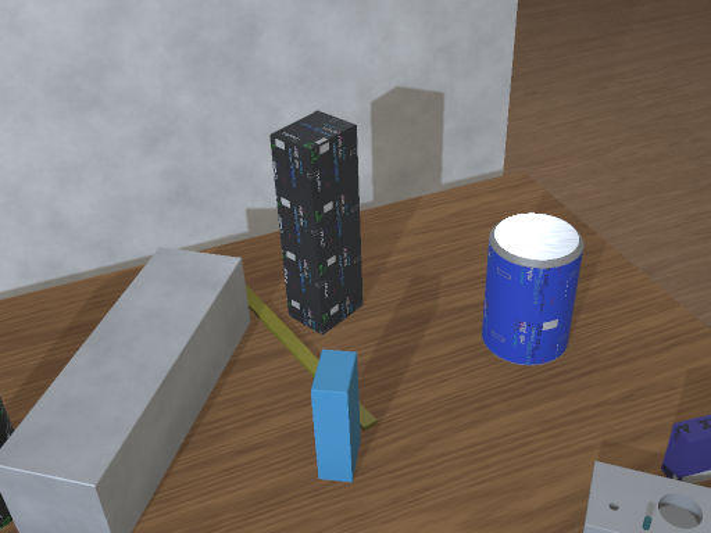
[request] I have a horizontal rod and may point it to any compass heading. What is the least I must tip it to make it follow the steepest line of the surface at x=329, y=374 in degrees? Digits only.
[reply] 0
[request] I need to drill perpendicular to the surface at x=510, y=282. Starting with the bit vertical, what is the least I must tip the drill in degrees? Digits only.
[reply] 90
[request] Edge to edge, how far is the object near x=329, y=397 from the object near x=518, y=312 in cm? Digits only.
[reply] 14
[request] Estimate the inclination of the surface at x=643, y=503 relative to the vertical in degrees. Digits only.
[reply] 90
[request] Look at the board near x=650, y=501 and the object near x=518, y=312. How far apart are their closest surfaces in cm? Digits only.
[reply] 11
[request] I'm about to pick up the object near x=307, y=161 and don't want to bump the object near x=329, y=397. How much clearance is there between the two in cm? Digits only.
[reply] 12
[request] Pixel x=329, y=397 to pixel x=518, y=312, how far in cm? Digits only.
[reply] 19
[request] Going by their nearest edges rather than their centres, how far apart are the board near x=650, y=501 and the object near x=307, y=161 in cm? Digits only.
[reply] 26
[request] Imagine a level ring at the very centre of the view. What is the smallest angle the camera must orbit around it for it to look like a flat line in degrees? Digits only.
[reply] 36
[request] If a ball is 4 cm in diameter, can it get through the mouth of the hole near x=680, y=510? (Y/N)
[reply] N.
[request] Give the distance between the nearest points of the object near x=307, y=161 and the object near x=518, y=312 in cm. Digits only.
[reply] 11
